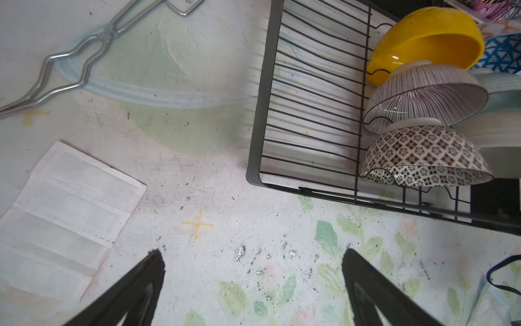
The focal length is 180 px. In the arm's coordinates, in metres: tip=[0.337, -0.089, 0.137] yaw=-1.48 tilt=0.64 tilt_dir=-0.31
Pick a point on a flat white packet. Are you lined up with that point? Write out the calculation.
Flat white packet: at (64, 214)
Going straight down, the gripper lands at: (222, 216)
Gap right in the picture ≈ -0.148 m
Gap up in the picture ≈ 0.010 m
Picture right, in the arm's axes = (cos(yaw), sin(yaw)) = (cos(-1.48), sin(-1.48)) = (0.091, -0.996)
Picture up, in the arm's axes = (-sin(yaw), cos(yaw)) = (0.996, 0.091)
Move = gap right * picture right + gap up * picture up = -0.148 * (0.091, -0.996) + 0.010 * (0.996, 0.091) = (-0.004, 0.148) m
Goal = tip + move = (0.337, -0.089) + (-0.004, 0.148) = (0.333, 0.059) m
Distance to move = sqrt((-0.004)^2 + 0.148^2) = 0.148 m
Lined up (within 0.02 m)? 0.148 >= 0.02, so no
